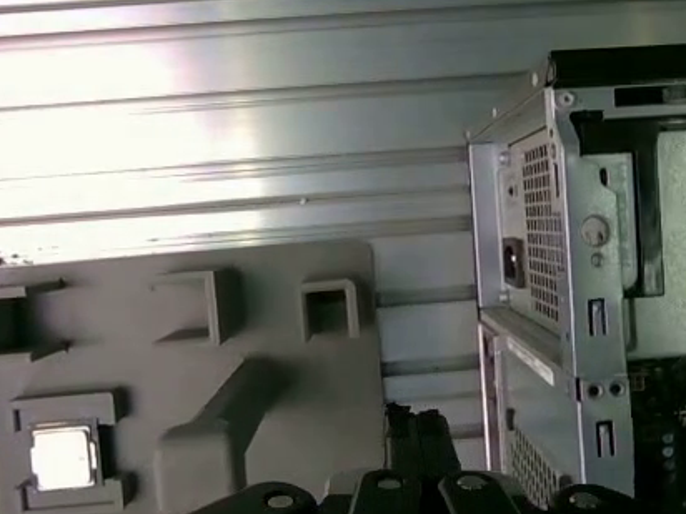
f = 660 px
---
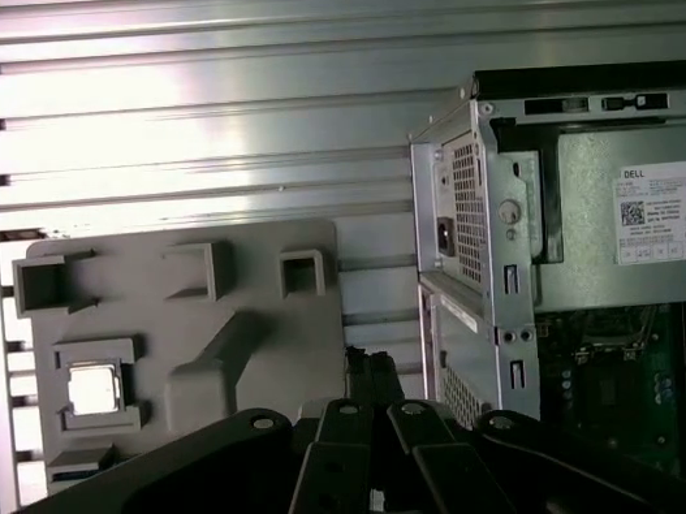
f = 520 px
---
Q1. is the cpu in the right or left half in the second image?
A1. left

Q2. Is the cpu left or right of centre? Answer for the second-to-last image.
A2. left

